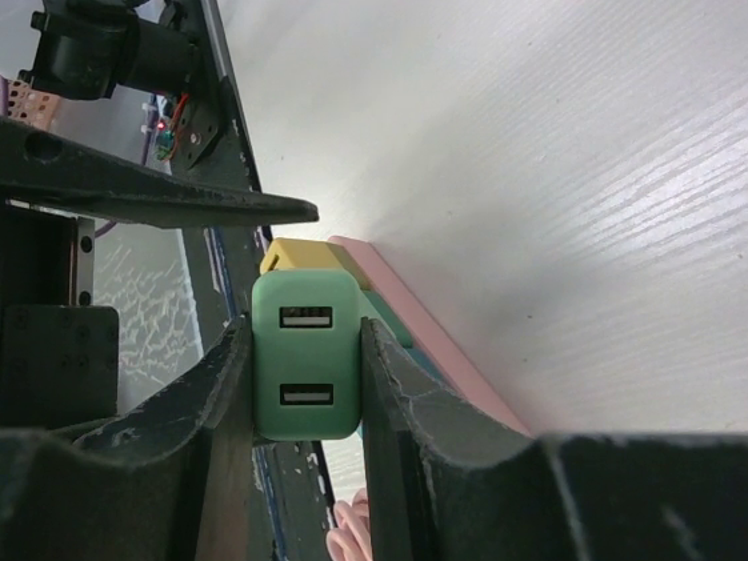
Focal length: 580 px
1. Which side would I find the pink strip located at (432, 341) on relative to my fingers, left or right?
right
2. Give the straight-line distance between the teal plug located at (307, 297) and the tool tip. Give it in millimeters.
roughly 18 mm
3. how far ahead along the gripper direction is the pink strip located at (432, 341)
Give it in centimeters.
roughly 7.1 cm
